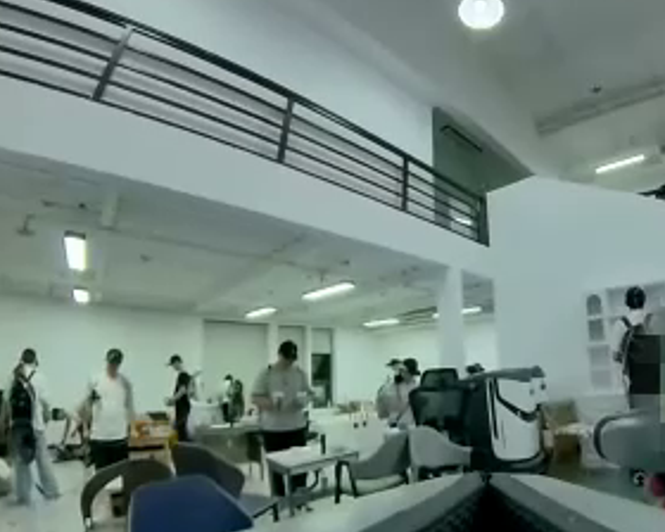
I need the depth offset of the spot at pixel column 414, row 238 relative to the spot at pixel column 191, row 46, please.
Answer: around 109cm
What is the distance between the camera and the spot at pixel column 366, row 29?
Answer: around 456cm
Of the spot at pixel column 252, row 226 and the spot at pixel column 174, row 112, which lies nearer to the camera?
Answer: the spot at pixel column 174, row 112
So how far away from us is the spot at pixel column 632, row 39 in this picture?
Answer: around 453cm
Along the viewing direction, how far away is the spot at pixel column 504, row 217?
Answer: around 513cm
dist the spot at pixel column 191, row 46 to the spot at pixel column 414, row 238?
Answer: around 311cm
